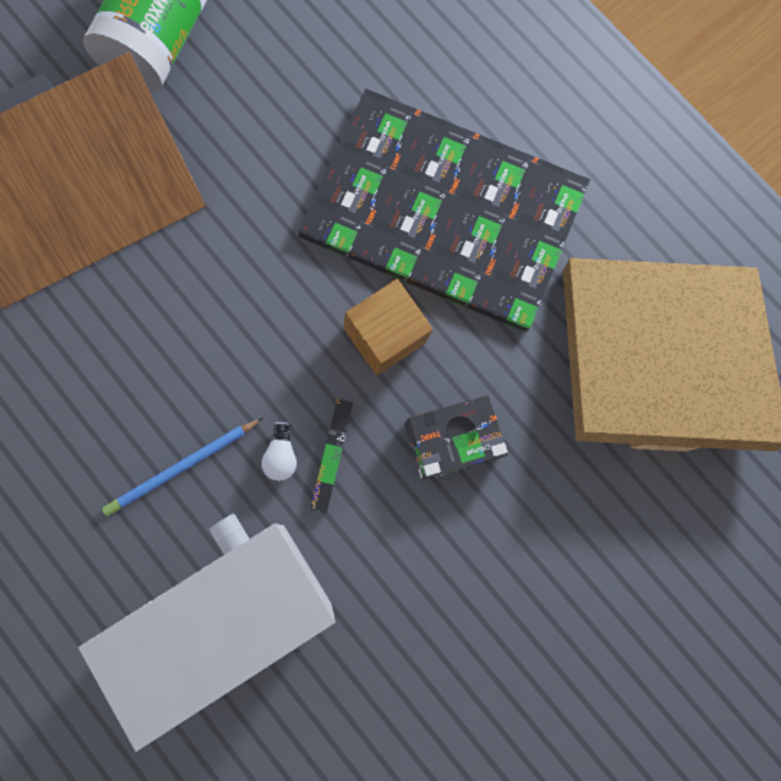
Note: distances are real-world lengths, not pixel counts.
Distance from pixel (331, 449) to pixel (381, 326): 9.8cm
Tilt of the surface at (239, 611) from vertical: 90°
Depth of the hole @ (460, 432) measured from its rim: 0.5cm
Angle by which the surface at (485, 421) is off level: 0°
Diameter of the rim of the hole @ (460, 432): 2.3cm
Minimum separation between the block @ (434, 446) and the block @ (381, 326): 4.2cm
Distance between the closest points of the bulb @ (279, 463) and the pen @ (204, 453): 1.2cm
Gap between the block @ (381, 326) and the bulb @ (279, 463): 7.5cm
